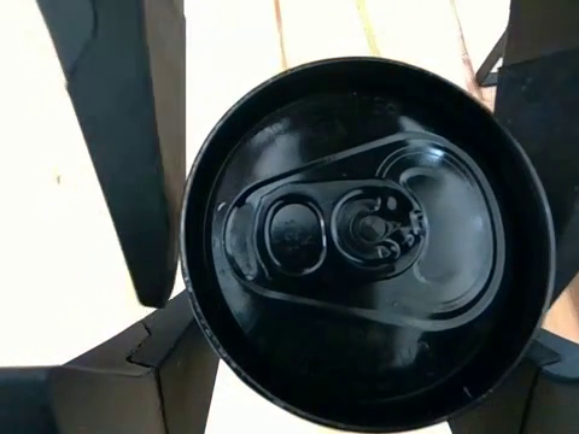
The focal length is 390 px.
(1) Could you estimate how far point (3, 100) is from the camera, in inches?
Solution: approximately 12.9 in
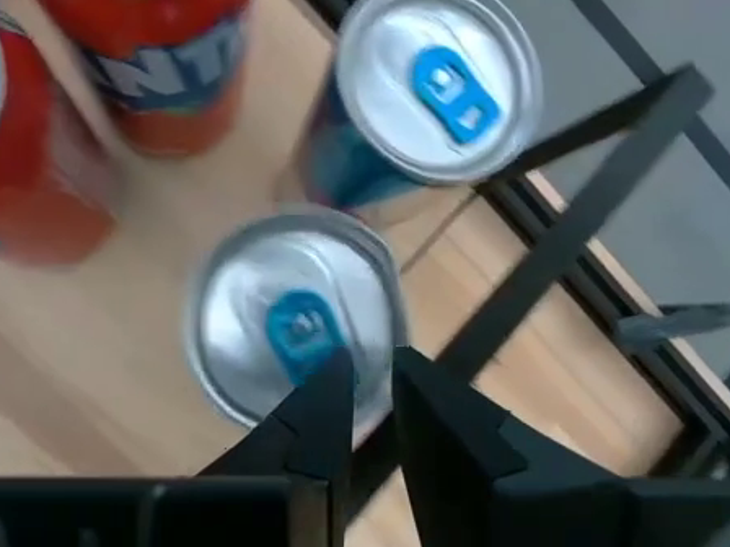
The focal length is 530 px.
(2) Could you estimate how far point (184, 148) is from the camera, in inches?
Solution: approximately 9.0 in
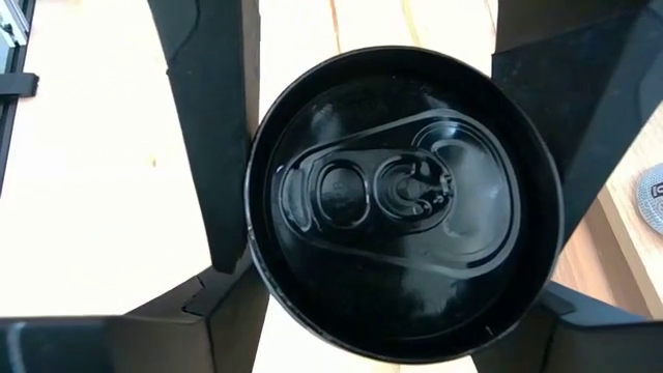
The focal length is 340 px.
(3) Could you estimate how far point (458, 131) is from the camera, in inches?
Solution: approximately 2.6 in
